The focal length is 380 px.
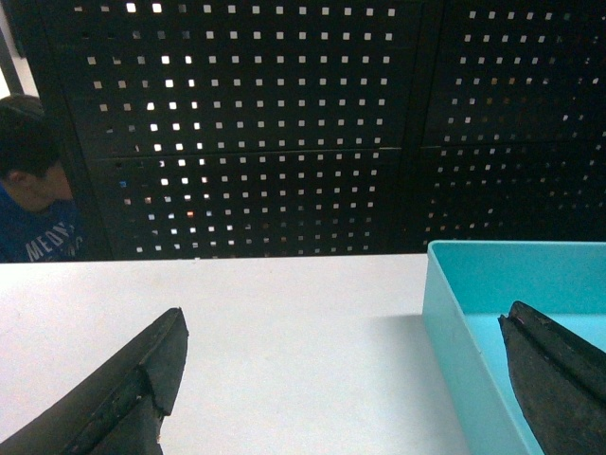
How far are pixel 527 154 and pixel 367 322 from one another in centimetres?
61.9

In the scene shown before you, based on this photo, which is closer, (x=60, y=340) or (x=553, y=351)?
(x=553, y=351)

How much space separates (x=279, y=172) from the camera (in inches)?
29.82

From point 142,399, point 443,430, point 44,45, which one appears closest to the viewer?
point 142,399

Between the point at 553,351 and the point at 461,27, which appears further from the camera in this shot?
the point at 461,27

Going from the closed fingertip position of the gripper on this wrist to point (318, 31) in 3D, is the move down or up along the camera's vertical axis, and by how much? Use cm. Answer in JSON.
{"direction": "up", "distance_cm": 36.8}

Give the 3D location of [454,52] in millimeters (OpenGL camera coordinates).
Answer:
(258, 337, -687)

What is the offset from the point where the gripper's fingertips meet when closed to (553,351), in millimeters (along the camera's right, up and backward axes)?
(44, -2, 17)

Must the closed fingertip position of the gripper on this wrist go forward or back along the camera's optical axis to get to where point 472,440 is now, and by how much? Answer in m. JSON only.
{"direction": "forward", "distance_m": 0.217}

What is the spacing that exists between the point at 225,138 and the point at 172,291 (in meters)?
0.33

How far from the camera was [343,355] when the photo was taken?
1.352 feet

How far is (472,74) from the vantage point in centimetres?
71.3

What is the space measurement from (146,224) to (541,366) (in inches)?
30.84

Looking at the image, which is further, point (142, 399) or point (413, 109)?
point (413, 109)

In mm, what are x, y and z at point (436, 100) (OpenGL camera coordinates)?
(241, 264, -730)

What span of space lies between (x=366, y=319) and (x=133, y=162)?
518mm

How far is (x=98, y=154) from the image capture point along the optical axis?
68.6cm

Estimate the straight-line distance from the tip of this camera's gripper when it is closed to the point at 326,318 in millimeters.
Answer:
366

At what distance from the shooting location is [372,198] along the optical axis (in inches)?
32.28

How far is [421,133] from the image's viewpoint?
75.9cm

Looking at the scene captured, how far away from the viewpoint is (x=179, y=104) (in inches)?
26.12

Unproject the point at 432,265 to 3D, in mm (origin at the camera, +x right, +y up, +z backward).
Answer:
(124, -27, -394)

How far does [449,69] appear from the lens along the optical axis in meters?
0.70

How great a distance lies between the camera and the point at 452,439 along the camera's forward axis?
333 mm

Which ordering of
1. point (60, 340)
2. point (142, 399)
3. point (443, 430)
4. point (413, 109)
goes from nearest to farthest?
point (142, 399), point (443, 430), point (60, 340), point (413, 109)

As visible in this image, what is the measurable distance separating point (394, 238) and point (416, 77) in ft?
1.14

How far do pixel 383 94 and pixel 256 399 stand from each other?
57.3 centimetres
